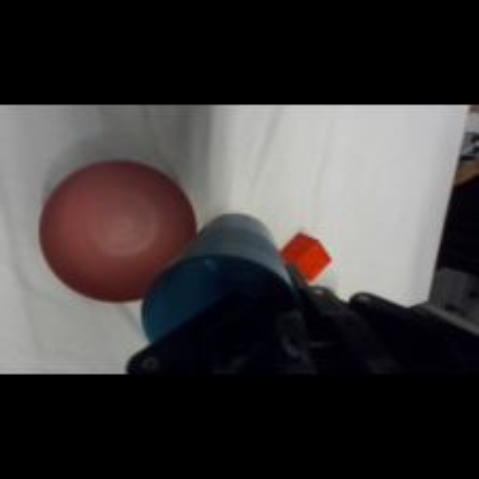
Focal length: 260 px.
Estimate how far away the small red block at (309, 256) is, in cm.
45.8
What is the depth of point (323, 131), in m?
0.446
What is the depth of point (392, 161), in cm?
52.9
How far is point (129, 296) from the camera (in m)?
0.337
